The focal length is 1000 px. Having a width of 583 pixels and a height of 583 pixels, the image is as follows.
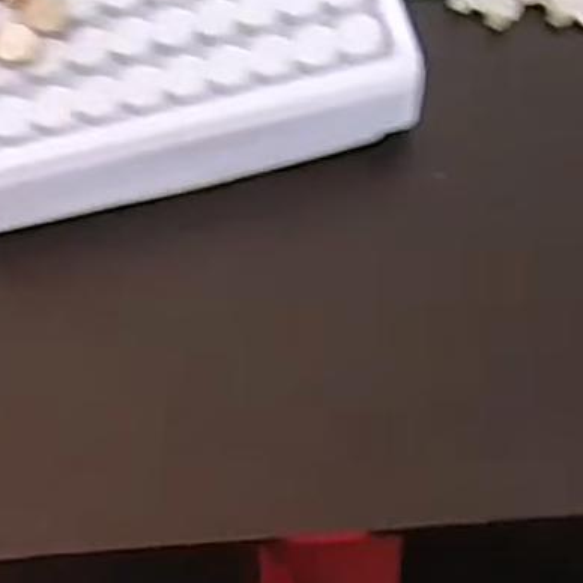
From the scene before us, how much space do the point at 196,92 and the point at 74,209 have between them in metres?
0.049

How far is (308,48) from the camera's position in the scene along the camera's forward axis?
255 mm

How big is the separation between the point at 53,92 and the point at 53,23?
0.021 meters

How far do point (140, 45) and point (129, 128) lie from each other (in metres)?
0.023

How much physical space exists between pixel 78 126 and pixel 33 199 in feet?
0.083

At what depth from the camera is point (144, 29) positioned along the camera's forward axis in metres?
0.261

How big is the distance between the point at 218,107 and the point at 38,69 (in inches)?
1.92

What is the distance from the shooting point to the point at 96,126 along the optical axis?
253mm

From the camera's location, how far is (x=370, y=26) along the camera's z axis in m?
0.256

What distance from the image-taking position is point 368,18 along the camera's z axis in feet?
0.842

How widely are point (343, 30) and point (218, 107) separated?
38 millimetres

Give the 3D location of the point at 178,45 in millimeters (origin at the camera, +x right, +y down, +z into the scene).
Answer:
(-30, -64, 258)

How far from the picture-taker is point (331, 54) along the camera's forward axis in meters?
0.254

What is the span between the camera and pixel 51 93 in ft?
0.832

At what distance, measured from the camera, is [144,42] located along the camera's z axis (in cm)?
25.9

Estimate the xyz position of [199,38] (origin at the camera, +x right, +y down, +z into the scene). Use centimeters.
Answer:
(-2.4, -6.6, 25.9)

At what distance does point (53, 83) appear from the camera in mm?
256

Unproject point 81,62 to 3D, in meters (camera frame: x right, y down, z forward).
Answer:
(-0.055, -0.060, 0.259)
